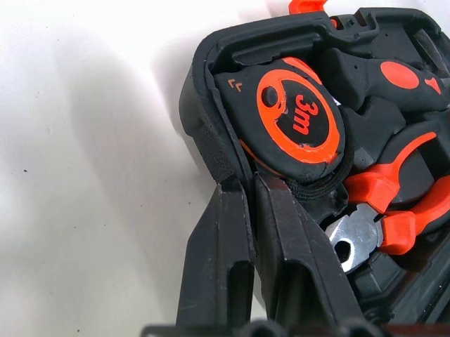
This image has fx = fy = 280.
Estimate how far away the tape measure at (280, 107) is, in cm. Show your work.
True size: about 5.2 cm
Endpoints: (261, 65), (314, 180)
Size in pixels = sqrt((314 - 261)^2 + (180 - 65)^2) = 127 px
Depth = focal length * true size / size in pixels = 280 * 5.2 / 127 = 11.5 cm
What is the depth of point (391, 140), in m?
0.146
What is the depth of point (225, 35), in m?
0.114
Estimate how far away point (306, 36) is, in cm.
14.5
